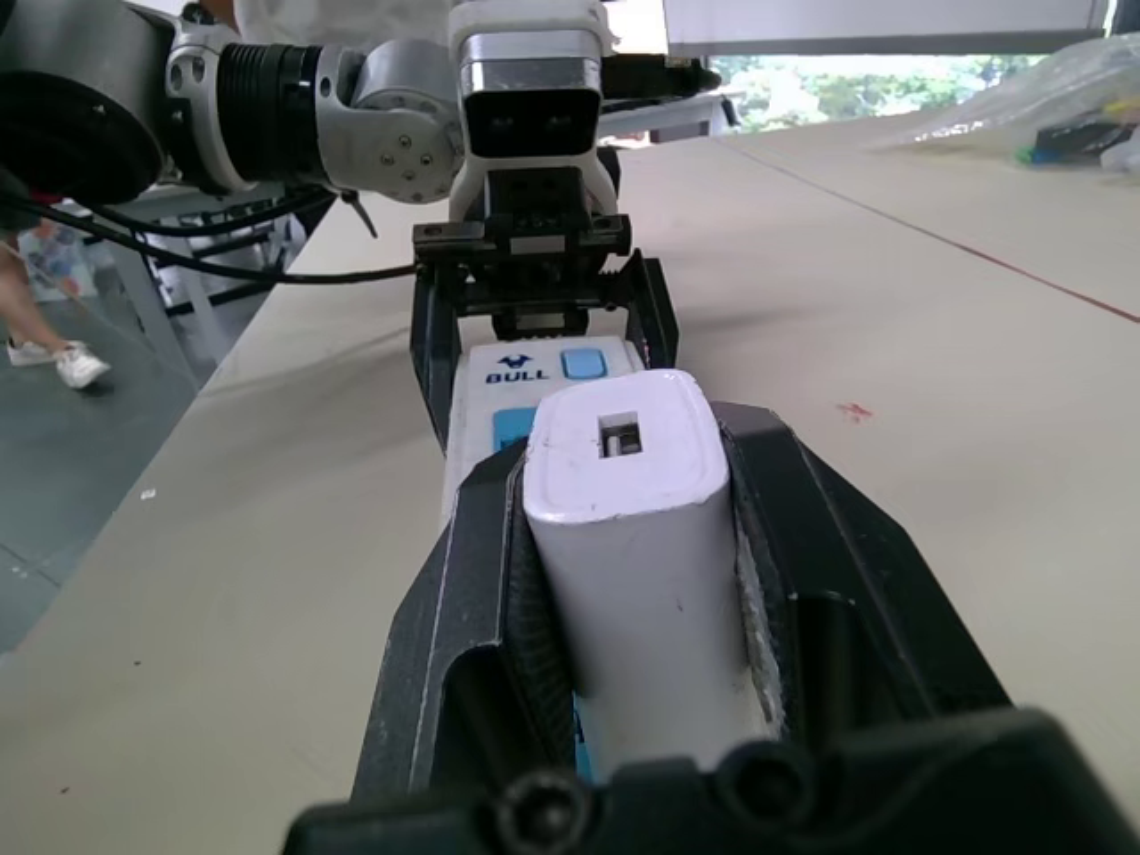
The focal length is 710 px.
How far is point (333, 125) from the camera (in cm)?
28.7
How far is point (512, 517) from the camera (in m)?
0.08
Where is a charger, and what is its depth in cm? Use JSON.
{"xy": [633, 535], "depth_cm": 7.2}
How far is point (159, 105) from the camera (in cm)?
28.0
